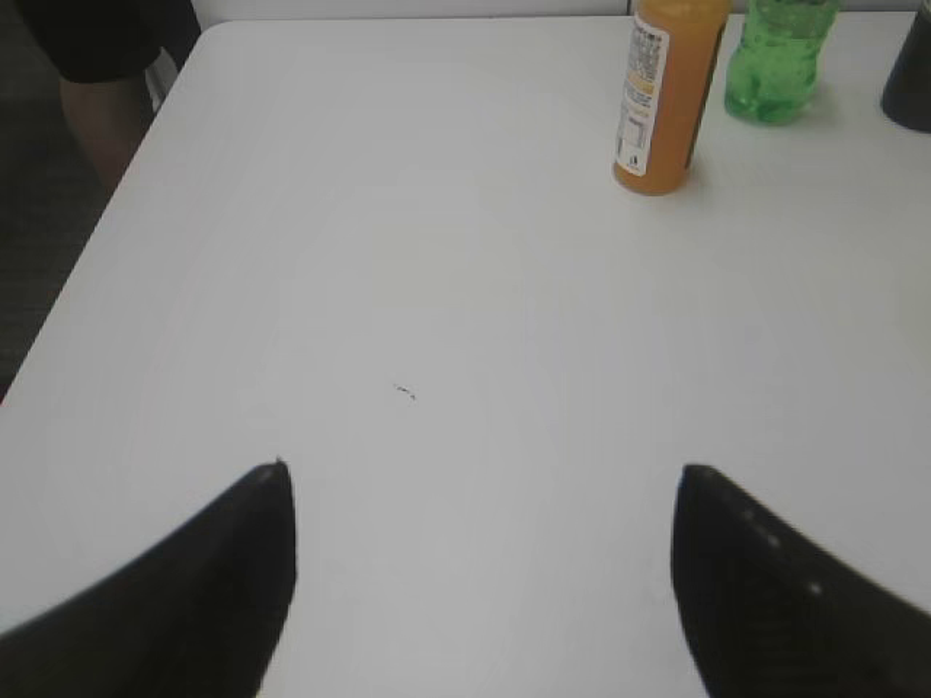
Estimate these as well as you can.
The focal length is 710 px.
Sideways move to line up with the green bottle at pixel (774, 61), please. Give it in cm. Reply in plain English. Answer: Estimate: 18.9 centimetres to the right.
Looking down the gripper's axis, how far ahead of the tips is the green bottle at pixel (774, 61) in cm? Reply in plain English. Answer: Close to 38.8 centimetres.
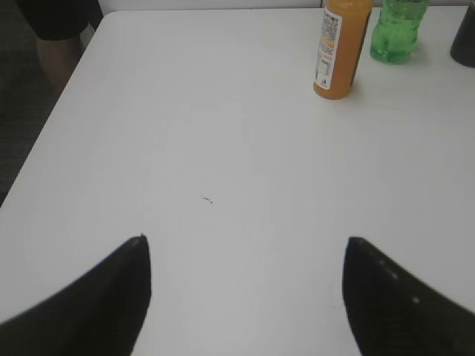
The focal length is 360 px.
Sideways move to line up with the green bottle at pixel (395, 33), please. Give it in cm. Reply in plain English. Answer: Estimate: 19.0 centimetres to the right.
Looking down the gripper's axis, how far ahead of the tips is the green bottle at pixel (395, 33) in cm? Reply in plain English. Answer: Close to 38.9 centimetres.
